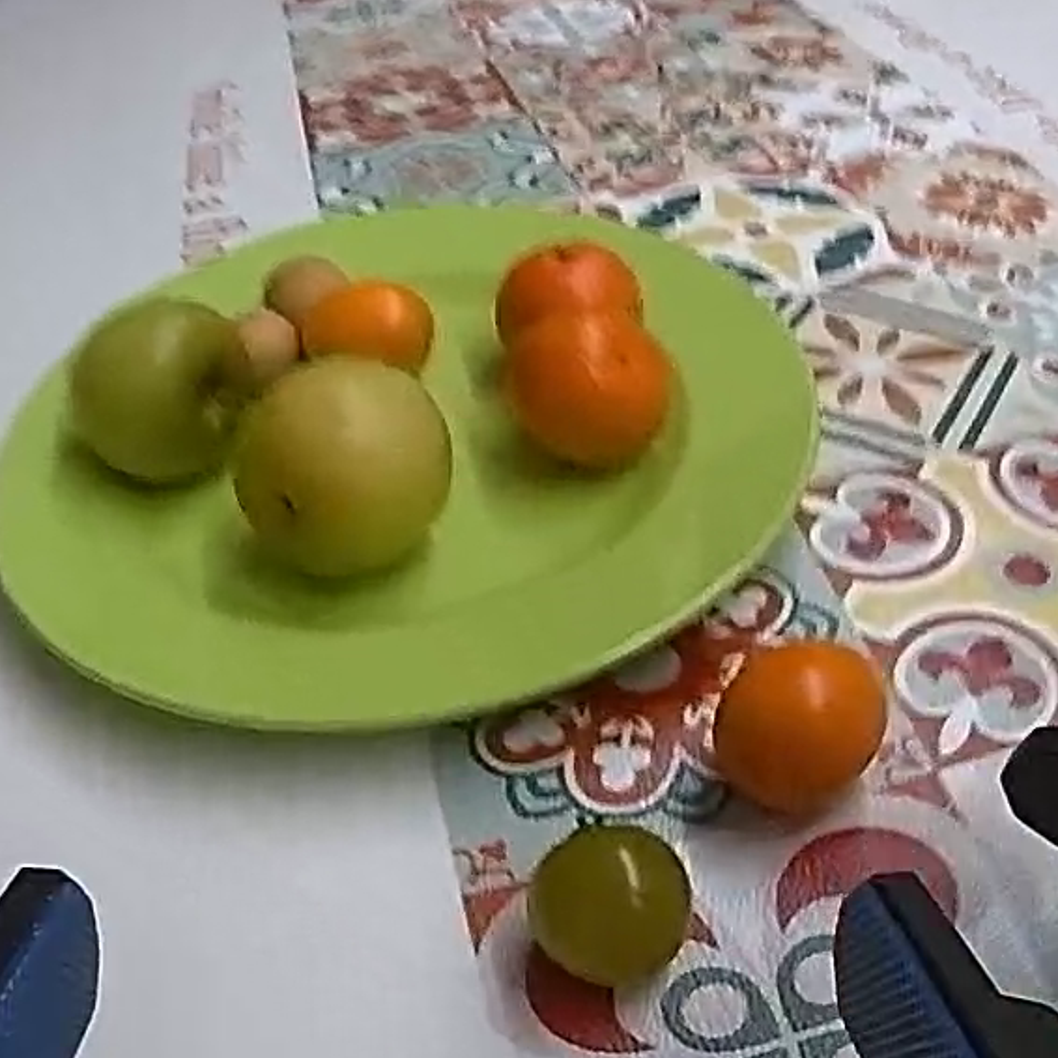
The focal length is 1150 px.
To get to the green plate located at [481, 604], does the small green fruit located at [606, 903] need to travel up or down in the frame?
up
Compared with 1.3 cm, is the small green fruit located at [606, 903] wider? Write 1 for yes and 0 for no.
1
